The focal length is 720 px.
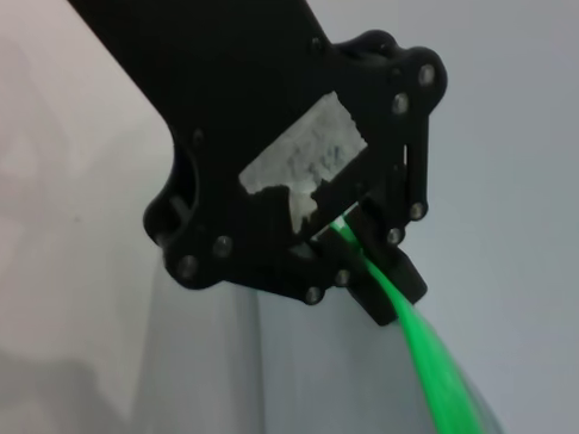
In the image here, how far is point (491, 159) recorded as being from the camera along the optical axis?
1.477ft

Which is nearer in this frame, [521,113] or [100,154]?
[100,154]

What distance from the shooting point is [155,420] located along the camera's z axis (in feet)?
1.08

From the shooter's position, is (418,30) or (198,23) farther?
(418,30)

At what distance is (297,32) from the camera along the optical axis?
14.1 centimetres

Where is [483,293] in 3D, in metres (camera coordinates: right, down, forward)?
(0.120, 0.048, 0.442)

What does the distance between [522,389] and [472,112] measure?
17.5 centimetres

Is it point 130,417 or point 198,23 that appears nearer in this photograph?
point 198,23

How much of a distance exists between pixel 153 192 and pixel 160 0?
0.27m

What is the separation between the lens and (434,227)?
472 mm

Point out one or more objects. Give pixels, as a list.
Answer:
- bag (454, 405)
- zipper (435, 383)

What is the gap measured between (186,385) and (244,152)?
222mm

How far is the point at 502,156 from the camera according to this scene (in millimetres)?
445

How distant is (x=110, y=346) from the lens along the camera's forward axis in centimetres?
32.7

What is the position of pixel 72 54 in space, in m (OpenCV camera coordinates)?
(-0.113, -0.085, 0.386)

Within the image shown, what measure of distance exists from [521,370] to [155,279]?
8.57 inches

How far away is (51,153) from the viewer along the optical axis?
348 millimetres

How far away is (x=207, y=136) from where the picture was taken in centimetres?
14.7
